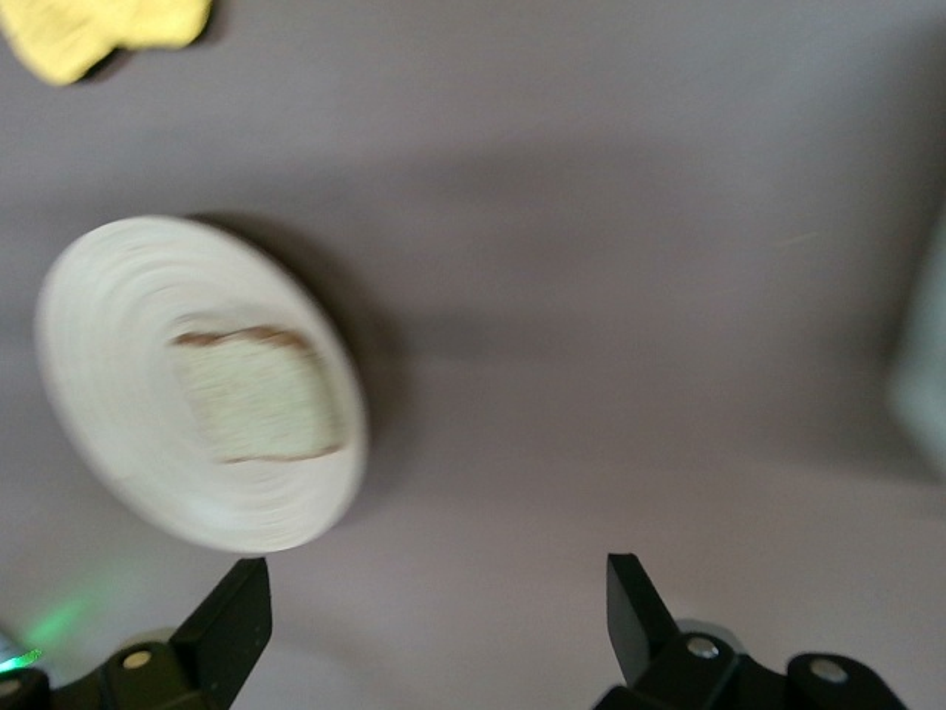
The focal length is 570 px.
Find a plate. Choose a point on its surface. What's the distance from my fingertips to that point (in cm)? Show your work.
Where the fingertips would meet: at (439, 565), depth ≈ 16.4 cm
Plate: at (104, 372), depth ≈ 50.1 cm
Ahead = object depth - fingertip depth = 50.1 - 16.4 = 33.7 cm
Right of the fingertips ≈ -31.8 cm
Down from the fingertips ≈ -4.7 cm
Straight-line distance = √(ahead² + right² + down²) = √(33.7² + (-31.8)² + (-4.7)²) = 46.6 cm
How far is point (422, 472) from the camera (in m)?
0.488
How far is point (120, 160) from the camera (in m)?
0.450
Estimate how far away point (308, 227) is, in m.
0.427
